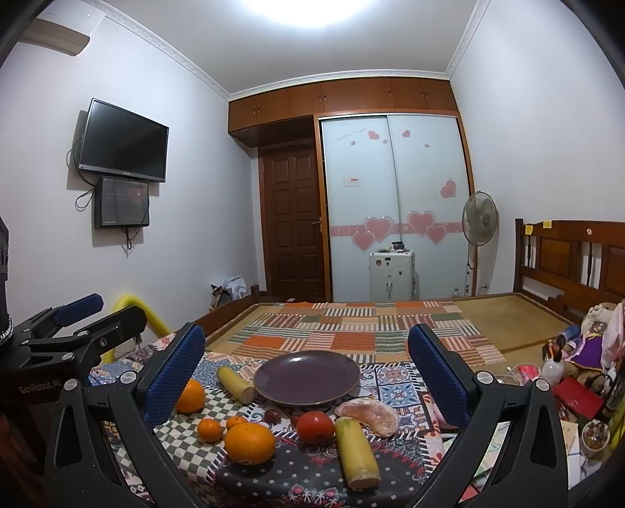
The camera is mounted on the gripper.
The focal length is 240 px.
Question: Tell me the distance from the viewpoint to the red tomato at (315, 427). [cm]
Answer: 25.0 centimetres.

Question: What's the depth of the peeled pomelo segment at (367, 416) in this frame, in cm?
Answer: 29.1 centimetres.

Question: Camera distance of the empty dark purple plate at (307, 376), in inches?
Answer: 17.0 inches.

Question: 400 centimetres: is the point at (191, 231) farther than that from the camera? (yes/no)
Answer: No.

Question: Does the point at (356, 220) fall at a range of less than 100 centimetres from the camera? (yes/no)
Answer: No.

